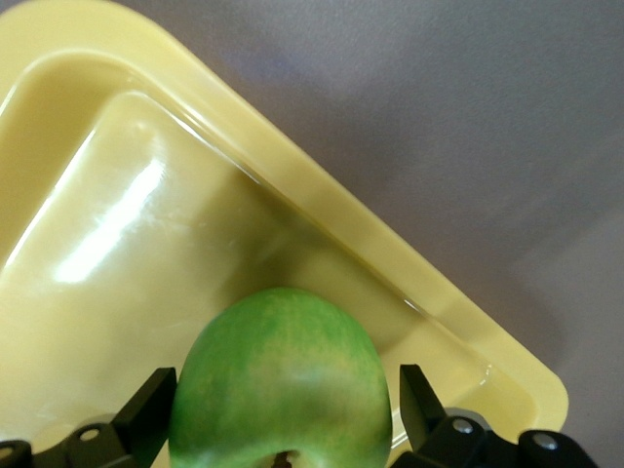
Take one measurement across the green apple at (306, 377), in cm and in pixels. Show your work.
Physical span ≈ 7.0 cm
Opposite edges: (179, 377), (385, 377)
Apparent span = 385 − 179 = 206 px
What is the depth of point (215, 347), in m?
0.124
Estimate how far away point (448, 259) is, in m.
0.164
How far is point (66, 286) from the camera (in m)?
0.159
